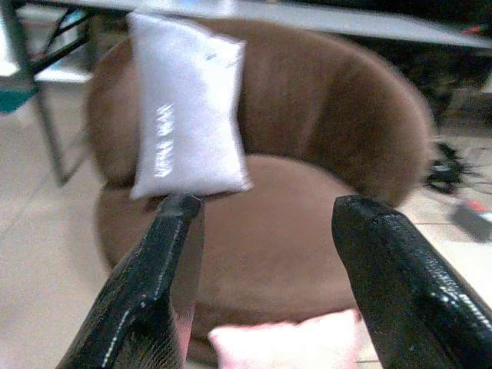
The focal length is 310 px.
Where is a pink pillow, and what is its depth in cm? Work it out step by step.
Location: (284, 343)
Edges: (208, 339), (361, 339)
Apparent size = 361 - 208 = 153 px
Physical size: about 26.7 cm
Depth = focal length * physical size / apparent size = 310 * 26.7 / 153 = 54.1 cm
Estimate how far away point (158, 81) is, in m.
0.653
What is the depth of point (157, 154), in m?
0.628
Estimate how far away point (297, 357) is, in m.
0.495
